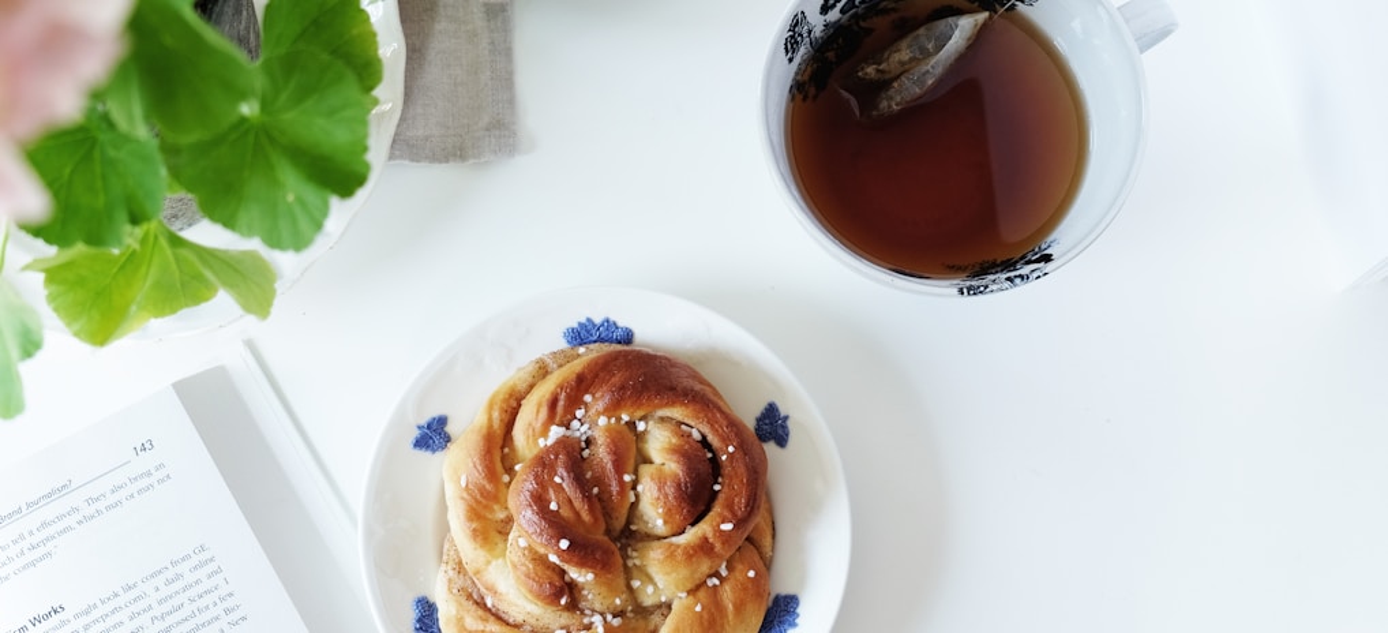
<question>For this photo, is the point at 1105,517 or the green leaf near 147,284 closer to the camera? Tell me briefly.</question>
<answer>The green leaf near 147,284, I think.</answer>
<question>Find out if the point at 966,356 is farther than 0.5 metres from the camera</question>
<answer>Yes</answer>
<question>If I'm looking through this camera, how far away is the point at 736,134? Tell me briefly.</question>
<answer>Roughly 0.672 metres.</answer>
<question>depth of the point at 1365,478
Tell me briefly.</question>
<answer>That's 0.661 metres.</answer>
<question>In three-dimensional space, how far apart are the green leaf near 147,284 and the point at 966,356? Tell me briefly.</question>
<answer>Just about 0.331 metres.</answer>
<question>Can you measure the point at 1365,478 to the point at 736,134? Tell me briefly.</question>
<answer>The distance is about 0.296 metres.</answer>
